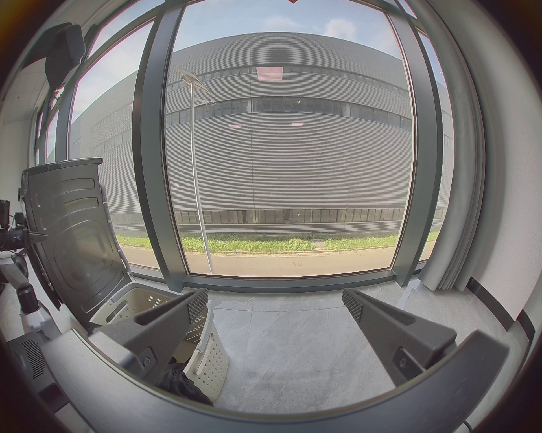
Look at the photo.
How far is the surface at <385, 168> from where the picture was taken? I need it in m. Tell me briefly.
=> 0.585 m or so.
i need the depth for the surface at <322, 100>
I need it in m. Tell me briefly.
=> Somewhere near 0.527 m.
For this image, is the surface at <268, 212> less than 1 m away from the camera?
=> Yes.
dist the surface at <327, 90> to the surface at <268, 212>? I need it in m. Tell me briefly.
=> Around 0.642 m, point to point.
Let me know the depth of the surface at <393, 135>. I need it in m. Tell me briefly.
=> Somewhere near 0.558 m.
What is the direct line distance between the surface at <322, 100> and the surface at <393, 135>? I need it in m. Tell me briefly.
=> approx 0.413 m
